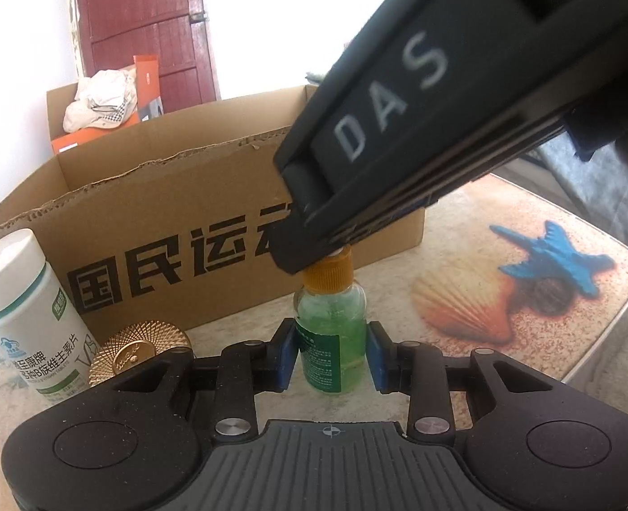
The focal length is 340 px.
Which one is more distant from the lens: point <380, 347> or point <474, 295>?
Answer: point <474, 295>
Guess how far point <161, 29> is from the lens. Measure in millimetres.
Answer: about 1470 mm
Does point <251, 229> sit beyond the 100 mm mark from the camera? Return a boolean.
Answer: true
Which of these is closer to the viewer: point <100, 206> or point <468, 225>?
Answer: point <100, 206>
